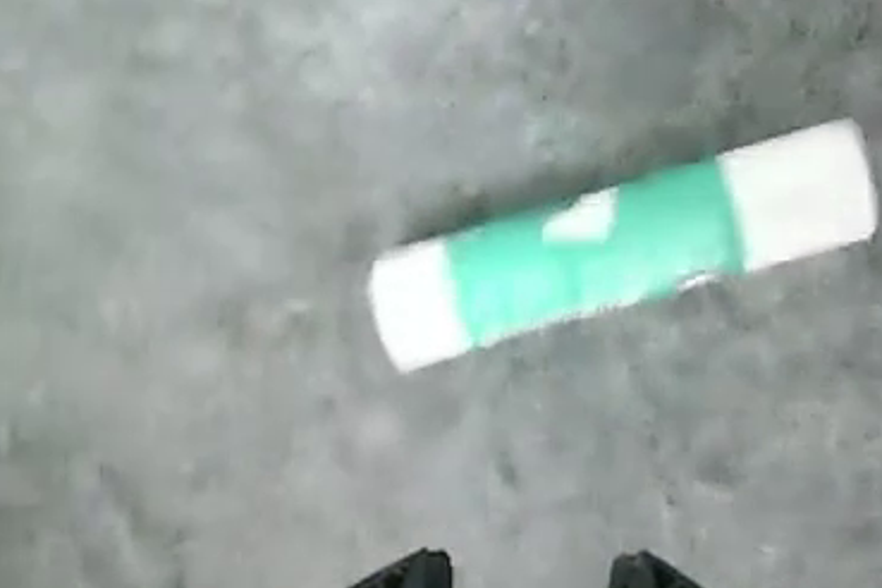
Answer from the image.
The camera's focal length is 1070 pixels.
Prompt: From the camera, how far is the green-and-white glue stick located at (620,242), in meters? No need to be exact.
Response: 0.17 m

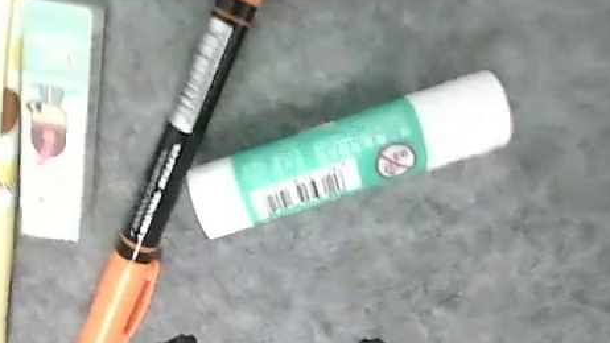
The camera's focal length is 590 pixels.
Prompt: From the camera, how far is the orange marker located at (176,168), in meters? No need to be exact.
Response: 0.16 m

